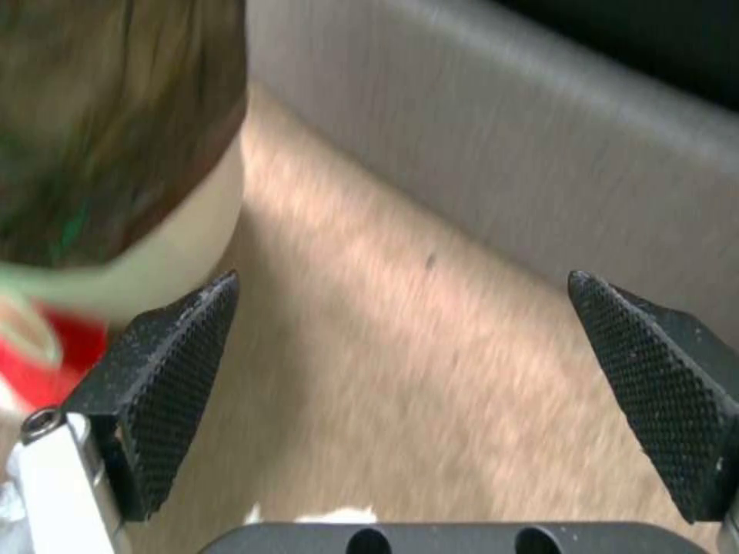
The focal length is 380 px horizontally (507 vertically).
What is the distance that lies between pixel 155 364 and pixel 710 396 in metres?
0.11

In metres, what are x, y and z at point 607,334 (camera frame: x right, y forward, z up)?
(0.065, 0.104, -0.012)

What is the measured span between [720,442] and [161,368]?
113 millimetres

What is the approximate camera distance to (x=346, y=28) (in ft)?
0.81

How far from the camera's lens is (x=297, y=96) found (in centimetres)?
32.0

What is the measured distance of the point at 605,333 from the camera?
0.344 ft

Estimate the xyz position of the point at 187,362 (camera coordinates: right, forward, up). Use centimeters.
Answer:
(-4.5, 9.1, -1.6)

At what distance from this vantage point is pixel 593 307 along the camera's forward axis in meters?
0.11

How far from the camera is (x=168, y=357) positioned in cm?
8.3

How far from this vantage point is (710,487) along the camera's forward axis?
0.241 feet

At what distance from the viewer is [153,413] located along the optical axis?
0.255 feet

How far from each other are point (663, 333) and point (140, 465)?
4.51 inches

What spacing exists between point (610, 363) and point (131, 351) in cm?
12.1

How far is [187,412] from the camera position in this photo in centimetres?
9.1

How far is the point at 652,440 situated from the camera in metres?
0.09

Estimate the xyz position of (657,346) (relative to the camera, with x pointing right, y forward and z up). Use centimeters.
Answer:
(6.5, 8.6, -1.2)
